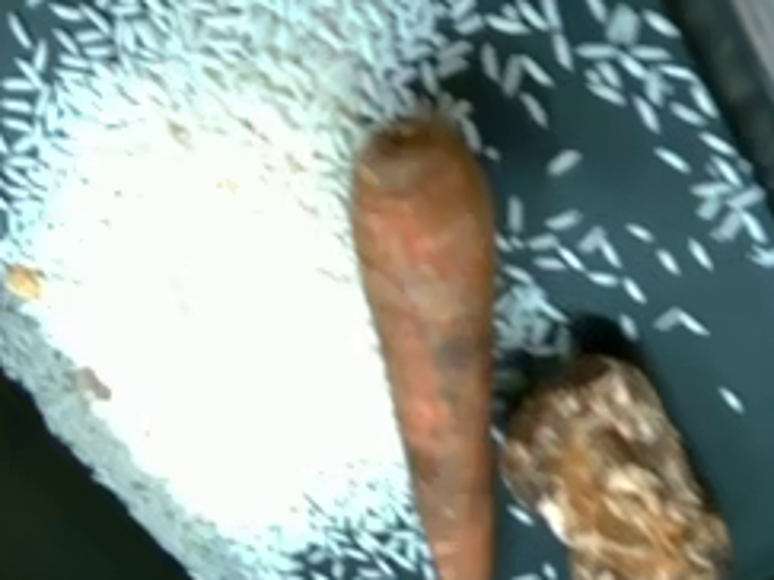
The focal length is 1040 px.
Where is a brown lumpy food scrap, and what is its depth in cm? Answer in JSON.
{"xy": [600, 473], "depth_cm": 22.0}
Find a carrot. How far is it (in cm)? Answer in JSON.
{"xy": [422, 186], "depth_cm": 17.8}
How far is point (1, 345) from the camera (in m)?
0.24
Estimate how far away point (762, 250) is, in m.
0.20
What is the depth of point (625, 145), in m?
0.20
